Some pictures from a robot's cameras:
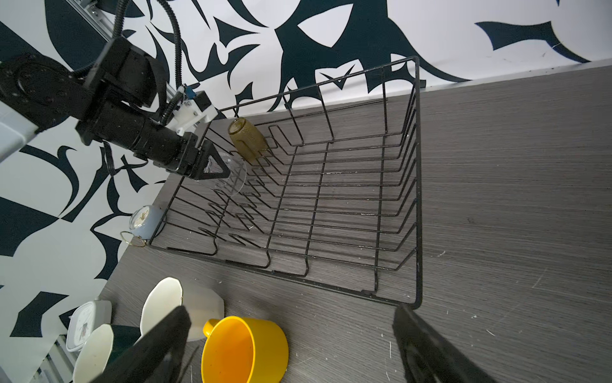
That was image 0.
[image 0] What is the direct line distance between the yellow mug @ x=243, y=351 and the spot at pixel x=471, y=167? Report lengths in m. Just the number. 0.438
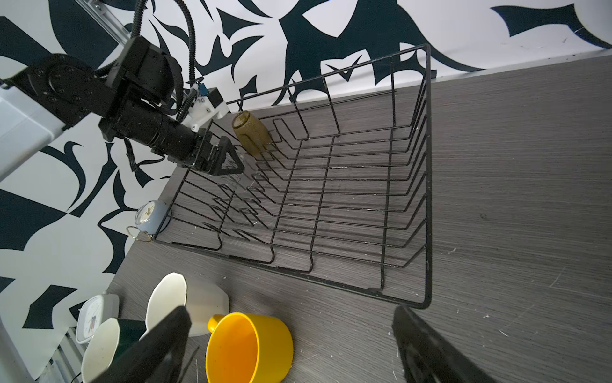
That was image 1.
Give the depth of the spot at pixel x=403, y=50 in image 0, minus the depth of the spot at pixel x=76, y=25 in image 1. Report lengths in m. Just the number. -0.137
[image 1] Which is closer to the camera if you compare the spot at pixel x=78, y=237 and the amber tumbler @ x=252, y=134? amber tumbler @ x=252, y=134
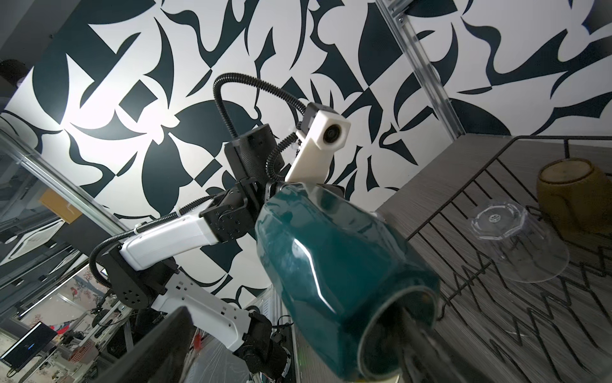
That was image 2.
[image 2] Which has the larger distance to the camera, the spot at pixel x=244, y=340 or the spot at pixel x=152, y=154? spot at pixel x=152, y=154
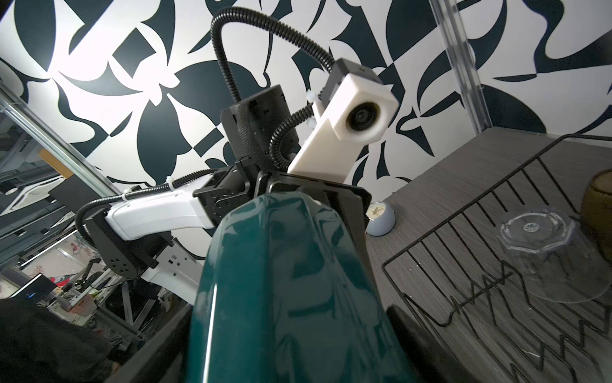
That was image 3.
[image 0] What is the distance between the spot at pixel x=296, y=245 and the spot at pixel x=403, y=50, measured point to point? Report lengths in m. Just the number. 0.419
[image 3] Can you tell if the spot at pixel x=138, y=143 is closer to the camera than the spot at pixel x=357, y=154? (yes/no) no
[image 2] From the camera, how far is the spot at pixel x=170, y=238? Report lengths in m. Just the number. 0.340
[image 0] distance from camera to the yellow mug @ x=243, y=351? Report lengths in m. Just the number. 0.320
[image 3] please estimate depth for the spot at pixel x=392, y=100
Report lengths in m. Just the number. 0.122
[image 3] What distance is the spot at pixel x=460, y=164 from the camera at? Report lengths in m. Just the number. 0.565
